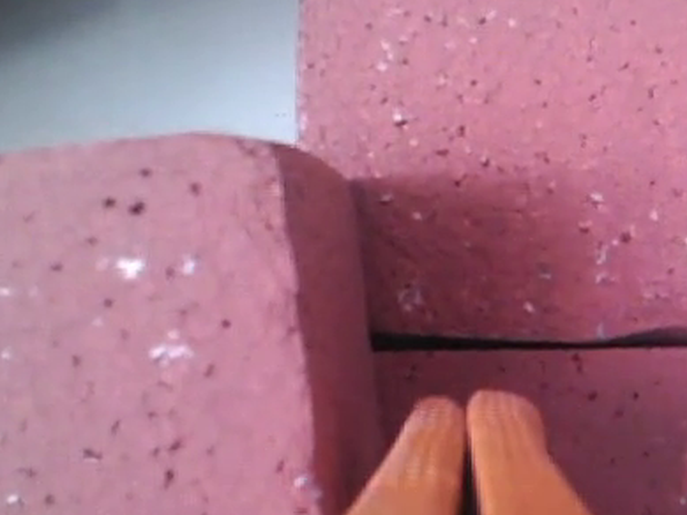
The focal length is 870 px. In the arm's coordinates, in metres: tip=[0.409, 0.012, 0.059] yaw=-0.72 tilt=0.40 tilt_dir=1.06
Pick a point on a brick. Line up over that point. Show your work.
Brick: pixel (145, 424)
Spot straight below the gripper: (483, 417)
Offset right in the image ≈ -0.038 m
Offset up in the image ≈ 0.007 m
Image right, in the arm's axes = (cos(yaw), sin(yaw)) = (cos(-0.72), sin(-0.72)) = (0.752, -0.659)
Image up, in the arm's axes = (-sin(yaw), cos(yaw)) = (0.659, 0.752)
Move = offset right × image right + offset up × image up = -0.038 × (0.752, -0.659) + 0.007 × (0.659, 0.752) = (-0.024, 0.030) m
Goal = tip + move = (0.409, 0.012) + (-0.024, 0.030) = (0.385, 0.042) m
Distance to move = √((-0.024)² + 0.030²) = 0.038 m
Lined up before the move (within 0.02 m)? 0.038 ≥ 0.02, so no
